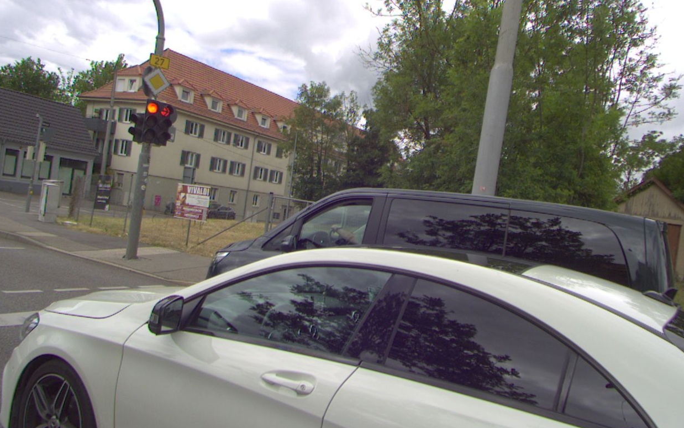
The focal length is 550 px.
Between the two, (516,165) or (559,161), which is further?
(559,161)

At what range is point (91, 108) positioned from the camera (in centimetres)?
5313

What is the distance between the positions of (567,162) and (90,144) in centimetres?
4240

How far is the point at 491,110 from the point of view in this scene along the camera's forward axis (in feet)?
31.2

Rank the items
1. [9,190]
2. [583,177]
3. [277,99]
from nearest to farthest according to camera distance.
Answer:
[583,177], [9,190], [277,99]

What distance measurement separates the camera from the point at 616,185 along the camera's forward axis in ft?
46.1

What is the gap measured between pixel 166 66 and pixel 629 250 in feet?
32.7

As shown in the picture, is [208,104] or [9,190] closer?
[9,190]

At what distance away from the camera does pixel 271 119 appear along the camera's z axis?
64999mm

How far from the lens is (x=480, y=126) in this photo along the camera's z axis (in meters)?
10.7

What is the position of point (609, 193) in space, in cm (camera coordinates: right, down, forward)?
(614, -46, 1239)

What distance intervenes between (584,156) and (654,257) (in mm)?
8965

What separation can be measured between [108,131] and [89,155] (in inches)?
98.1

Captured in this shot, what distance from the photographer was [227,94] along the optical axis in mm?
59933

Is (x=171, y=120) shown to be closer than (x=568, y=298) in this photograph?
No

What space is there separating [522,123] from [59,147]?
39.8m

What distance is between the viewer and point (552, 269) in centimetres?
236

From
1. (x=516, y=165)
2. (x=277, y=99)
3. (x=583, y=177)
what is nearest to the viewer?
(x=516, y=165)

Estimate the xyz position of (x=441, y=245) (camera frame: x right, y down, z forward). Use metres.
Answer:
(0.46, 0.14, 2.49)

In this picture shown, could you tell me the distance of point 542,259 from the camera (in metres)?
2.29

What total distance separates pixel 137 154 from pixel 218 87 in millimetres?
13514

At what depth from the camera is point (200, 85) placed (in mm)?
56138

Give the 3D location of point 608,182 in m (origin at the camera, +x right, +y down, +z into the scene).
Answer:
(6.70, -0.76, 13.62)
